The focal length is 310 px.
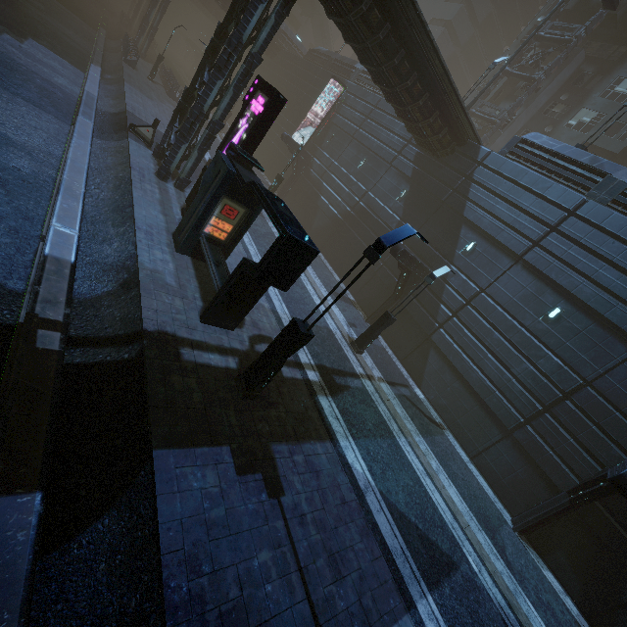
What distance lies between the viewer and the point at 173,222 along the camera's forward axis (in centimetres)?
1234

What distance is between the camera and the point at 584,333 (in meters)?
13.4

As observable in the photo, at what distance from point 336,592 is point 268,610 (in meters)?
1.59

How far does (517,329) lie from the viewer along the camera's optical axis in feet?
49.1

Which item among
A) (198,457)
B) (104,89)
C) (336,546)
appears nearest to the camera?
(198,457)

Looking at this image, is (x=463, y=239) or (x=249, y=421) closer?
(x=249, y=421)

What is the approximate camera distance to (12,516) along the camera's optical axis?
412 cm

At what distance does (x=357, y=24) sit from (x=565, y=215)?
12.8 metres

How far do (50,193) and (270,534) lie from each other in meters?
12.3

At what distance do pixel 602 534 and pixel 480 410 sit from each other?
5629 mm

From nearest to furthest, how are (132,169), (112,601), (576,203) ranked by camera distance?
1. (112,601)
2. (132,169)
3. (576,203)

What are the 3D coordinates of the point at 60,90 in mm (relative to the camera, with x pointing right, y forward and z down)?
(-13834, 17125, -12175)

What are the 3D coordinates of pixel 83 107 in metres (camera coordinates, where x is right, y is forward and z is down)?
(-11.48, 15.67, -10.31)

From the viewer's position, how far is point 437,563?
8.31m

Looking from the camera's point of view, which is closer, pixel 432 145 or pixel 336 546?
pixel 336 546

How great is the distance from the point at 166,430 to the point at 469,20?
204 feet

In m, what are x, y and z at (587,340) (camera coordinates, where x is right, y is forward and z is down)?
(11.63, 13.32, 1.14)

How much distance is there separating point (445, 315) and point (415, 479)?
9.61 m

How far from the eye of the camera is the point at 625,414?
1217 centimetres

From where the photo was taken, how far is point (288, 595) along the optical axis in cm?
532

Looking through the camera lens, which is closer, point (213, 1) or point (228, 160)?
point (228, 160)

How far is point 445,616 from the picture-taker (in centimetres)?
722

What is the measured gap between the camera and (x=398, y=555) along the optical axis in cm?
760
